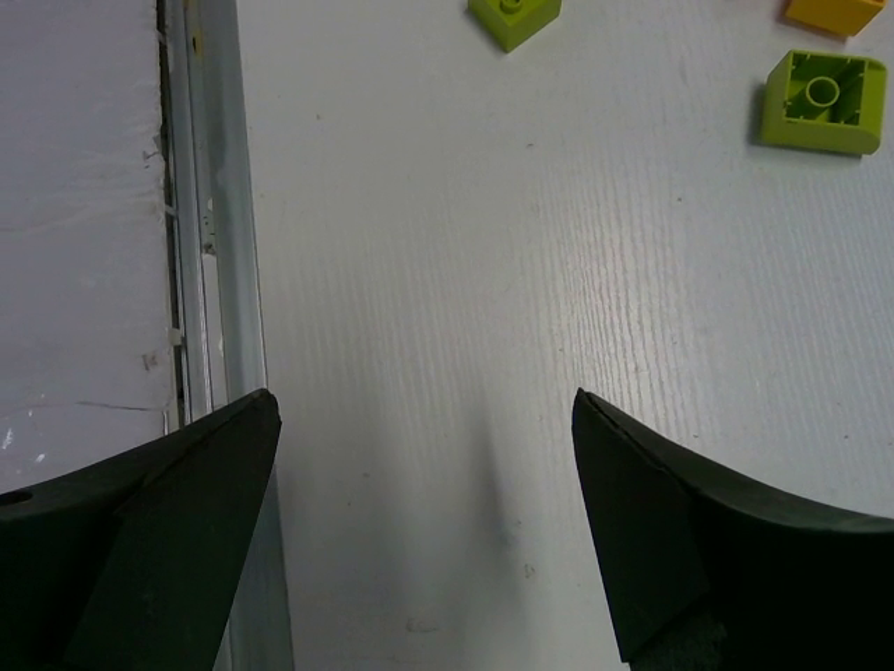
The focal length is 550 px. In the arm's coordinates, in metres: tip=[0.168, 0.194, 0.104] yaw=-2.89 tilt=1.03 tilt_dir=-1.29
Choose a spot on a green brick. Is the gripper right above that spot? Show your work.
Green brick: pixel (824, 98)
Going straight down, the gripper lands at: (444, 411)
Offset right in the image ≈ 0.163 m
Offset up in the image ≈ 0.133 m
Image right, in the arm's axes = (cos(yaw), sin(yaw)) = (cos(-2.89), sin(-2.89)) = (-0.969, -0.249)
Image up, in the arm's axes = (-sin(yaw), cos(yaw)) = (0.249, -0.969)
Move = offset right · image right + offset up · image up = 0.163 · (-0.969, -0.249) + 0.133 · (0.249, -0.969) = (-0.125, -0.169) m
New position = tip + move = (0.168, 0.194) + (-0.125, -0.169) = (0.043, 0.025) m
Distance to move = √((-0.125)² + (-0.169)²) = 0.210 m
Lined up (within 0.02 m)? 0.210 ≥ 0.02, so no
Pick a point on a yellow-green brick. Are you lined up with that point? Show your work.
Yellow-green brick: pixel (500, 24)
Going straight down, the gripper lands at: (444, 411)
Offset right in the image ≈ 0.026 m
Offset up in the image ≈ 0.175 m
Image right, in the arm's axes = (cos(yaw), sin(yaw)) = (cos(-2.89), sin(-2.89)) = (-0.969, -0.249)
Image up, in the arm's axes = (-sin(yaw), cos(yaw)) = (0.249, -0.969)
Move = offset right · image right + offset up · image up = 0.026 · (-0.969, -0.249) + 0.175 · (0.249, -0.969) = (0.018, -0.176) m
New position = tip + move = (0.168, 0.194) + (0.018, -0.176) = (0.186, 0.018) m
Distance to move = √(0.018² + (-0.176)²) = 0.177 m
Lined up (within 0.02 m)? 0.177 ≥ 0.02, so no
